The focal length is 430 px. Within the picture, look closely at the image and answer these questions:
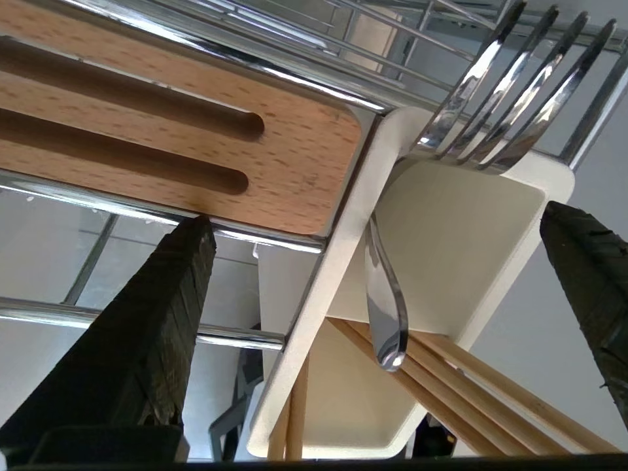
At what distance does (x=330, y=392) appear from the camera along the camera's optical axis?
0.686 feet

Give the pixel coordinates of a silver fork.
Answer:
(496, 159)

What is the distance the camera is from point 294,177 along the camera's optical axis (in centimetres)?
13.7

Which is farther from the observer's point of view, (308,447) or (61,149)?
(308,447)

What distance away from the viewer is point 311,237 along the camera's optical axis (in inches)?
5.88

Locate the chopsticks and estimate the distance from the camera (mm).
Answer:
(477,400), 160 mm

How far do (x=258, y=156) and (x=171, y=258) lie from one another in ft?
0.141

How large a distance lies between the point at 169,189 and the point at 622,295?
0.122m

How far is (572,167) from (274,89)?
0.107 meters

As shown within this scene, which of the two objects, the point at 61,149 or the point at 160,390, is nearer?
the point at 160,390

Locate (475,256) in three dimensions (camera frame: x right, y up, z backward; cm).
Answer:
(6.5, -0.8, -16.7)

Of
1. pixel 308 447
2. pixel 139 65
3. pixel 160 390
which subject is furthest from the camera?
pixel 308 447

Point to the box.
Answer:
(464,248)

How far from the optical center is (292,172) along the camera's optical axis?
0.136 metres

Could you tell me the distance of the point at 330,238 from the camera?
150 millimetres

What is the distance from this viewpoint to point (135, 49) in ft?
0.377

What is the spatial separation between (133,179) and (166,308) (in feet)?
0.186

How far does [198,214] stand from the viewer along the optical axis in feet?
0.451

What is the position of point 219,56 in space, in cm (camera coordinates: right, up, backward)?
(-2.6, 4.9, -11.9)

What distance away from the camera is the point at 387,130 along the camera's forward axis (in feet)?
0.429
